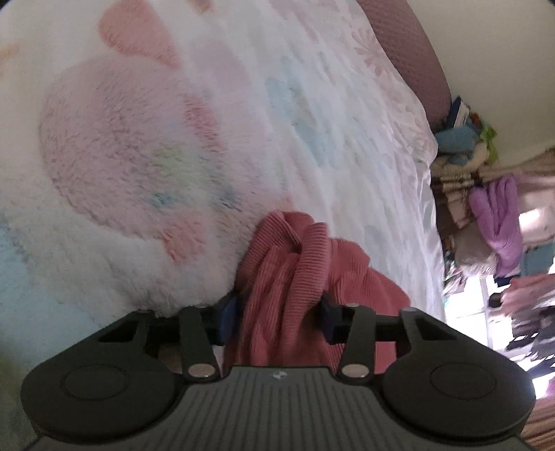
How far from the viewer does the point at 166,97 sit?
0.445 feet

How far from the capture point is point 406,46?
1.33 metres

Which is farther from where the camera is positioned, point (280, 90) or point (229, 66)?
point (280, 90)

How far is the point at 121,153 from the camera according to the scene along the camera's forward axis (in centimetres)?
10.8

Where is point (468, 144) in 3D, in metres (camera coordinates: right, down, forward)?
(1.484, -0.645, 1.581)

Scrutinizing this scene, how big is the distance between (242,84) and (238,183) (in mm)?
109

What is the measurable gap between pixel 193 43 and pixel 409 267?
60.8cm

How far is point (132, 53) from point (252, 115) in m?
0.11

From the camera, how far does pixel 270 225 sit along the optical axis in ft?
0.55

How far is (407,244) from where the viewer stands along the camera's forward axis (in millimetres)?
611

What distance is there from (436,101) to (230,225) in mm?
2044

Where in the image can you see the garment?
(296, 279)

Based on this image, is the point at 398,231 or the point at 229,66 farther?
the point at 398,231

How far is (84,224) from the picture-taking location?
8.8 centimetres

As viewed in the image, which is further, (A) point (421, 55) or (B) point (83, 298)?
(A) point (421, 55)

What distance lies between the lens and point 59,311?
0.07 m

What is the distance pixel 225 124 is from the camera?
17.4 centimetres

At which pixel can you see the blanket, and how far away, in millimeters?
[138, 155], 115 millimeters

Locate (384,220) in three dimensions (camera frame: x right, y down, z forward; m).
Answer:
(0.205, -0.010, 0.474)
